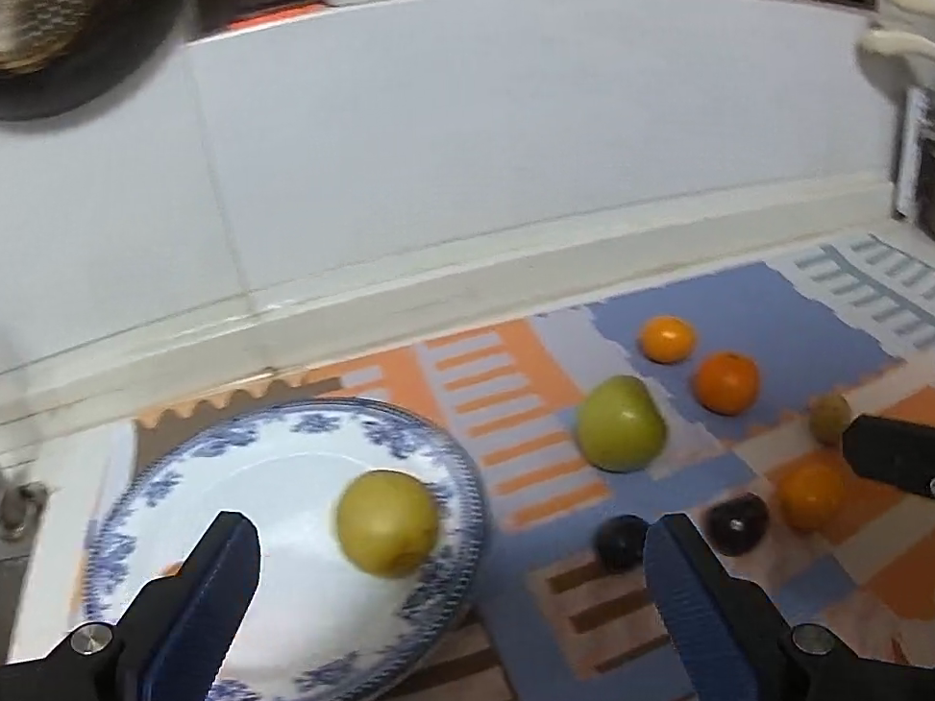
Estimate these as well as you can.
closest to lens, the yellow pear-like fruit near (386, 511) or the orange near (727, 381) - the yellow pear-like fruit
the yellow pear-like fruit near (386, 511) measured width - 4.5cm
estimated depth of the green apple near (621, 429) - 28.2cm
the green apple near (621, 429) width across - 4.5cm
